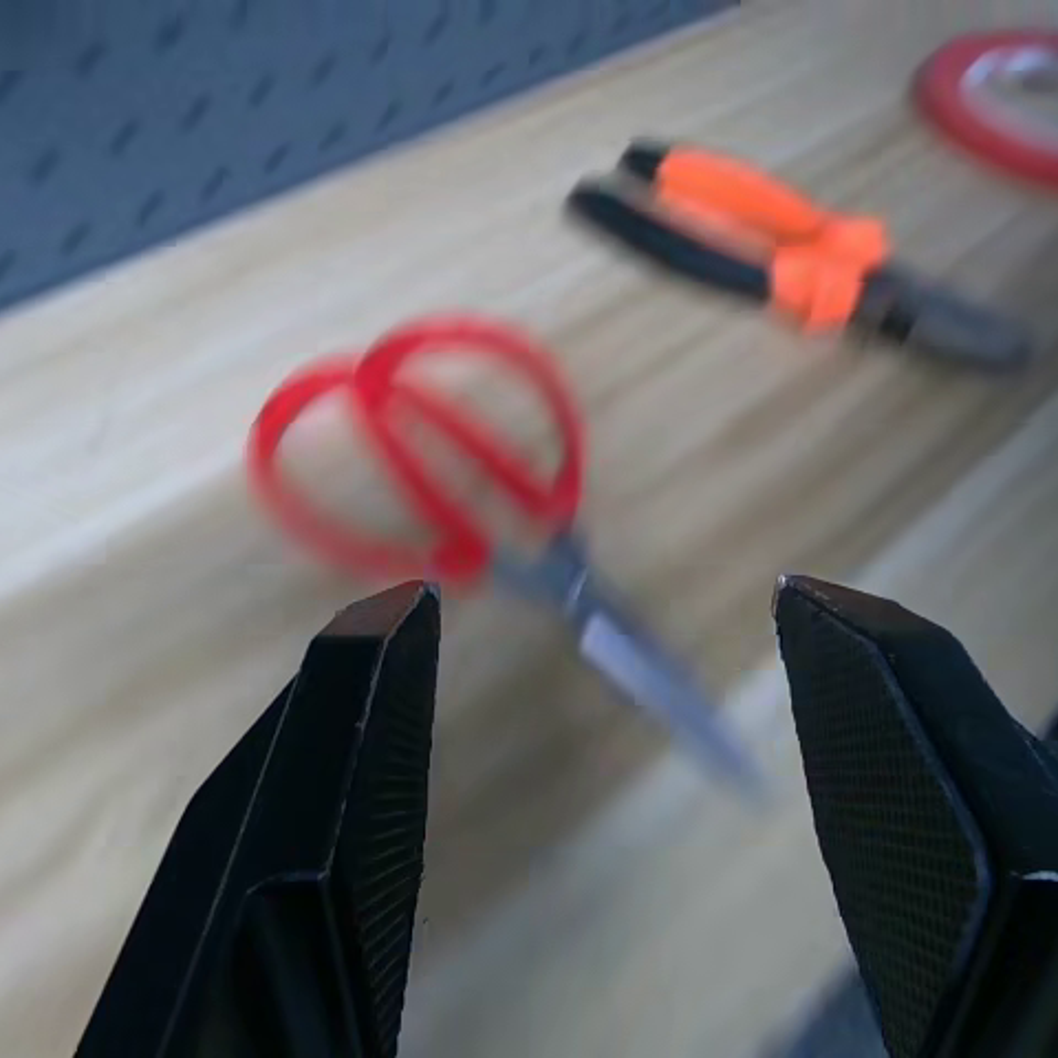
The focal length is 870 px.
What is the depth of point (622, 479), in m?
0.24
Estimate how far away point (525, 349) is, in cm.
26.7
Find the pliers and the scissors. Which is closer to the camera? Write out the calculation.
Pliers: pixel (697, 210), depth ≈ 31.3 cm
Scissors: pixel (556, 578), depth ≈ 21.8 cm
Compare the depths: 21.8 < 31.3
Closer to the camera: scissors
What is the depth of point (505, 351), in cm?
26.9
